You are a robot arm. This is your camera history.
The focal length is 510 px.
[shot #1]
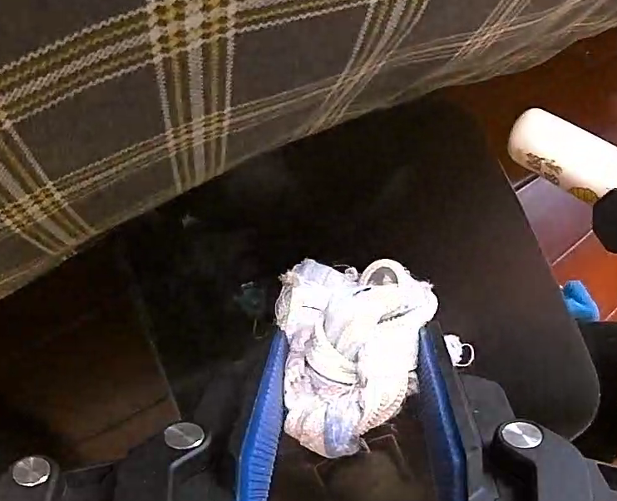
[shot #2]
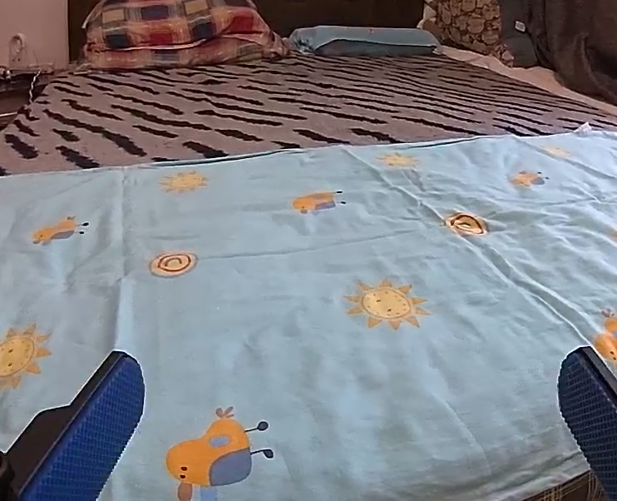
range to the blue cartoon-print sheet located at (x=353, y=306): 385 mm
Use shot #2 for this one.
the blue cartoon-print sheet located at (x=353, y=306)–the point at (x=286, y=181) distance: 275 mm
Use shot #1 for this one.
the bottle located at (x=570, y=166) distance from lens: 129 mm
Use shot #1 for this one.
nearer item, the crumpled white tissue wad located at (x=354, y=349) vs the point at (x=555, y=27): The crumpled white tissue wad located at (x=354, y=349)
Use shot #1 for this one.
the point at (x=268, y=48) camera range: 88 mm
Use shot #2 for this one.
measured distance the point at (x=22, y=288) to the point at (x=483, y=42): 1852 mm
